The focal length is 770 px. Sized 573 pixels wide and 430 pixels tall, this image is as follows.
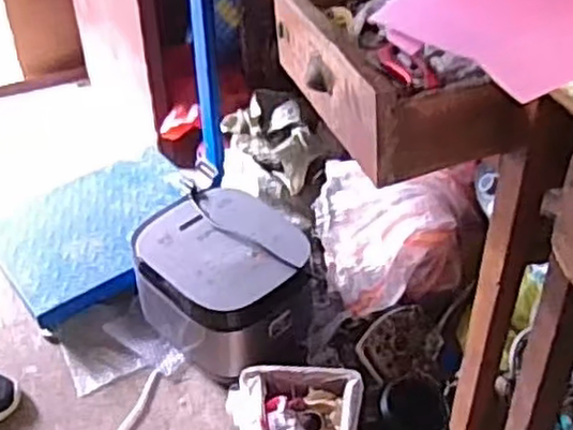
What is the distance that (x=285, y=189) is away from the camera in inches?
58.06

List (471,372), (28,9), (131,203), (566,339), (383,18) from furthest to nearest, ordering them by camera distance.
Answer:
(28,9) → (131,203) → (471,372) → (566,339) → (383,18)

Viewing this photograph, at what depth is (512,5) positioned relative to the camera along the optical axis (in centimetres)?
74.1

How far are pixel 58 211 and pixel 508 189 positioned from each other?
3.482ft

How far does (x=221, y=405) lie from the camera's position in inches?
53.84

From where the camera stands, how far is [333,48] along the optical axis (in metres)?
0.852

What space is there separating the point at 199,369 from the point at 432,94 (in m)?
0.819

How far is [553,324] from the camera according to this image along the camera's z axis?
0.856 meters

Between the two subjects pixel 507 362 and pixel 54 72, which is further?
pixel 54 72

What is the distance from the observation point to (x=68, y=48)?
6.928 feet

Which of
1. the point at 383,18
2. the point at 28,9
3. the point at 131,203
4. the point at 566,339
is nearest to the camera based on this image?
the point at 383,18

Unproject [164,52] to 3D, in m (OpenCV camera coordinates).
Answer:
(-0.276, -0.368, 1.723)

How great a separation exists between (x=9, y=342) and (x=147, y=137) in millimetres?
612

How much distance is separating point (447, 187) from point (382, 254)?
16.8 cm

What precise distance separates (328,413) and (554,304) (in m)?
0.433

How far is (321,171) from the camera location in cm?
144.0

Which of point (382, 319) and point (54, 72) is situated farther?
point (54, 72)

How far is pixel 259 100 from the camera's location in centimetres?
157.0

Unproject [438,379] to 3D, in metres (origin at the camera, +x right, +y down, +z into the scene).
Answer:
(0.259, 0.280, 1.320)

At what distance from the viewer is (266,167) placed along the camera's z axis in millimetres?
1484

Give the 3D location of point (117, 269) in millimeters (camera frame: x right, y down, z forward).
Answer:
(-333, 107, 1494)

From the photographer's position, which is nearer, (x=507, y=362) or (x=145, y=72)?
(x=507, y=362)

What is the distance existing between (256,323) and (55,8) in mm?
1191
